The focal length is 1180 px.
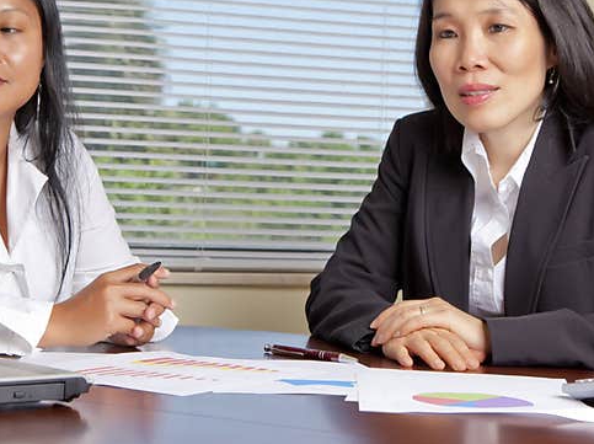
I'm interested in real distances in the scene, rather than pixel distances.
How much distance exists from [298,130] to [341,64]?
0.22 metres

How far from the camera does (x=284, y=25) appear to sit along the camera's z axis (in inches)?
125

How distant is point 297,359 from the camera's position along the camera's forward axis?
1481mm

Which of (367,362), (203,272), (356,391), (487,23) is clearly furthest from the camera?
(203,272)

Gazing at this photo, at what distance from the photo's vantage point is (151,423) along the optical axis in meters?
0.93

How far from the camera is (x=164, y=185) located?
120 inches

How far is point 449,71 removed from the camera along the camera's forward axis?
6.50 ft

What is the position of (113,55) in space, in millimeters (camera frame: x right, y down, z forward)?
(-471, -427, 3010)

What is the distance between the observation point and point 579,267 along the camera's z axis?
184 cm

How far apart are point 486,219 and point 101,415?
1.15 meters

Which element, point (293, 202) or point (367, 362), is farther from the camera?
point (293, 202)

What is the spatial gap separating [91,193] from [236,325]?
1021 millimetres

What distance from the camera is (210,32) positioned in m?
3.10

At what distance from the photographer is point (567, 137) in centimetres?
195

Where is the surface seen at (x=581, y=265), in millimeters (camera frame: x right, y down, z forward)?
(432, 65, 1840)

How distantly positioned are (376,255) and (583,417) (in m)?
1.02

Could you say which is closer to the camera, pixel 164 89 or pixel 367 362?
pixel 367 362

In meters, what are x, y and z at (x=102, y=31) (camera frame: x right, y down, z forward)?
(-0.50, -0.49, 2.99)

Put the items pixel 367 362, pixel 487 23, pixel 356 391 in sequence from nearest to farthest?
pixel 356 391, pixel 367 362, pixel 487 23

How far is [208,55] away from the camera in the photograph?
310cm

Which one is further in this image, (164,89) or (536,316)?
(164,89)

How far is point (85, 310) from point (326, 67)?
179 cm

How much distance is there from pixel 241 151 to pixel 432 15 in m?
1.08
